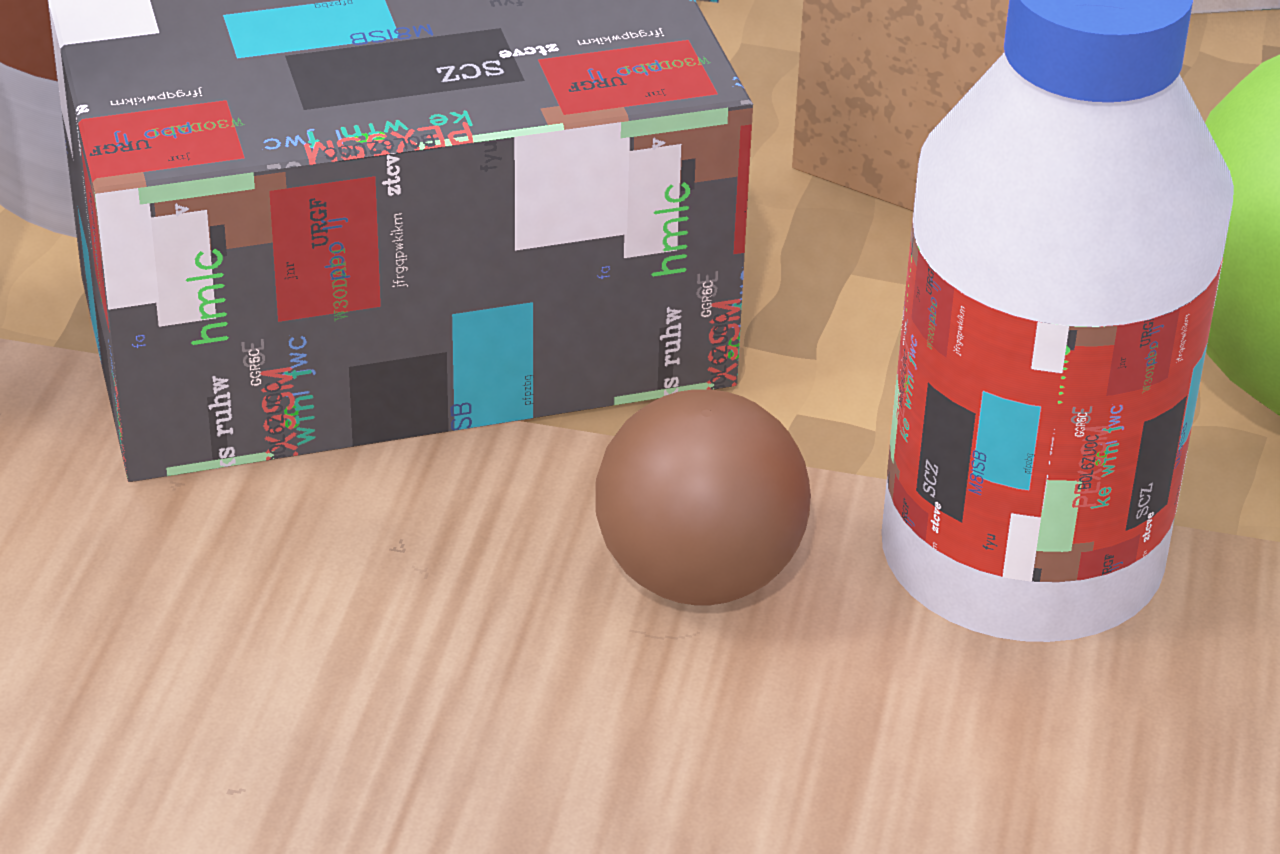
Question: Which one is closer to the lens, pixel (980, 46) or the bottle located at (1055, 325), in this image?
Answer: The bottle located at (1055, 325).

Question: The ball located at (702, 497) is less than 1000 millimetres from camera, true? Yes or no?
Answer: Yes.

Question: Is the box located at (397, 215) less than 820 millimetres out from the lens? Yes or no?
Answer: Yes.

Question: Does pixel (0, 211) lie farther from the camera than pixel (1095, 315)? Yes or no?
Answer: Yes.

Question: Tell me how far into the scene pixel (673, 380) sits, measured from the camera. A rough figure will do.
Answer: Approximately 597 millimetres.

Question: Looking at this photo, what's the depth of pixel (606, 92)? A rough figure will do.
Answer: Approximately 560 millimetres.

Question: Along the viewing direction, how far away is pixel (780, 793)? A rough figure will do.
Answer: Approximately 516 millimetres.

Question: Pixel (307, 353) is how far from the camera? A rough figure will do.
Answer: Approximately 567 millimetres.

